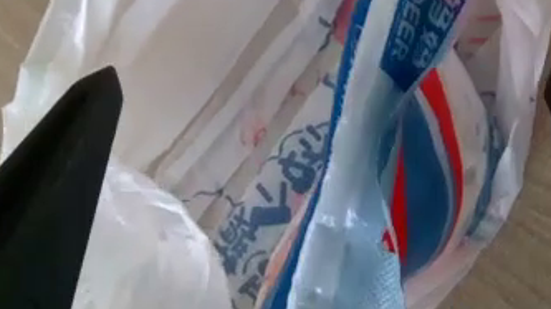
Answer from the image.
Question: Find the distance between the spot at (285, 5) and the camera. I need it in meters. Just the number.
Answer: 0.282

Question: Find the distance between the spot at (184, 238) and the camera. I need it in meters. Just the number.
Answer: 0.239

Question: Find the distance between the spot at (422, 291) and the camera. I need it in meters. Just the number.
Answer: 0.239

